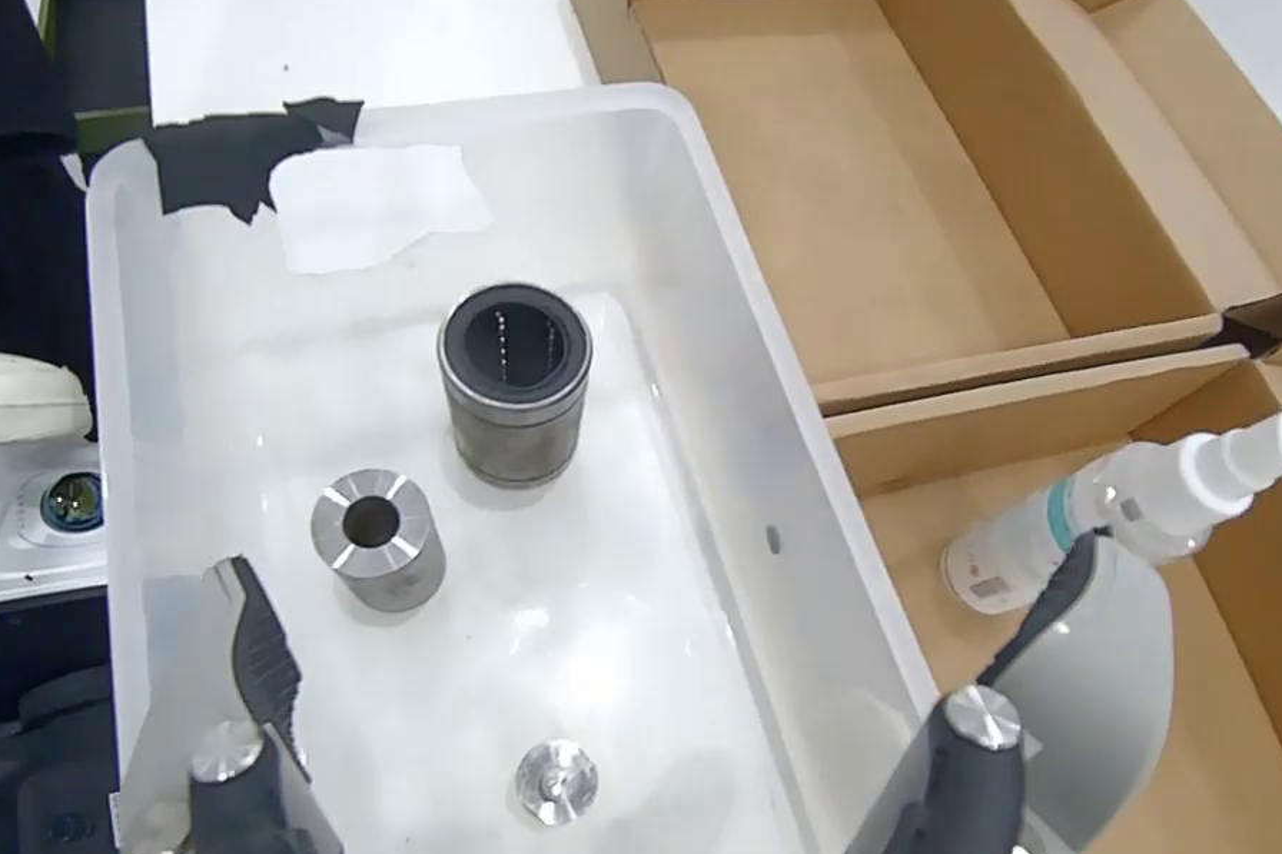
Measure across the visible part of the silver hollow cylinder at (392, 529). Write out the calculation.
Real size ~ 3.6 cm
Opposite edges: (340, 577), (426, 499)
Size in pixels = sqrt((426 - 340)**2 + (577 - 499)**2) = 116 px
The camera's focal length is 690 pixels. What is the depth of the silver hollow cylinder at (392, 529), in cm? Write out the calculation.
Distance from the camera = focal length * real size / size in pixels = 690 * 3.6 / 116 = 21.4 cm
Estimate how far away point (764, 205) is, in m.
0.35
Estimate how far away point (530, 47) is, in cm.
37.9
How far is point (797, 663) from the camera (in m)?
0.24
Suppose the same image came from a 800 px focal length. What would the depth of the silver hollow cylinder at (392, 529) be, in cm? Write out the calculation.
Distance from the camera = focal length * real size / size in pixels = 800 * 3.6 / 116 = 24.8 cm
